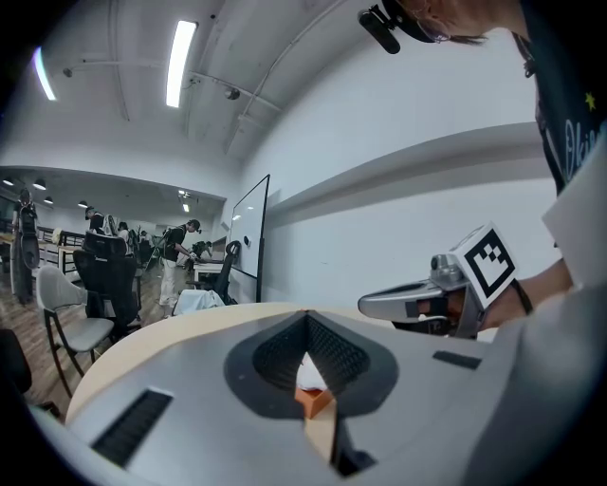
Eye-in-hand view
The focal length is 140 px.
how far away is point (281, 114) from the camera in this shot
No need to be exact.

Measured from the camera, point (281, 114) is 165cm away.

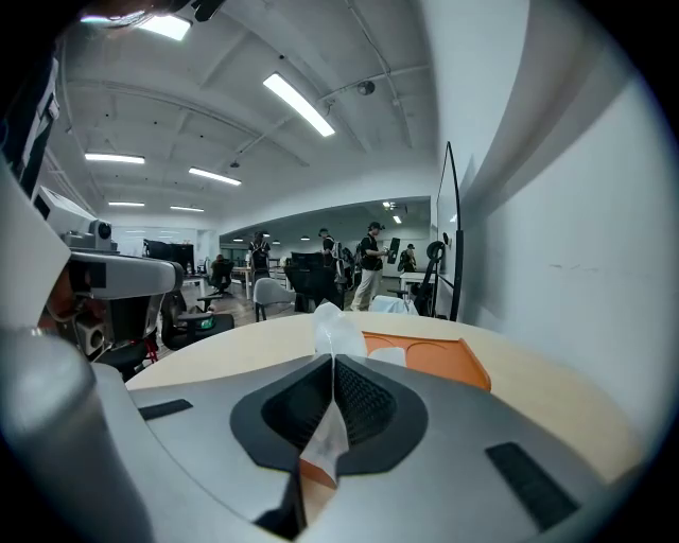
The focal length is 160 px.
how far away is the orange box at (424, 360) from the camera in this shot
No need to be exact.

Measured from the camera, the orange box at (424, 360) is 23cm away.

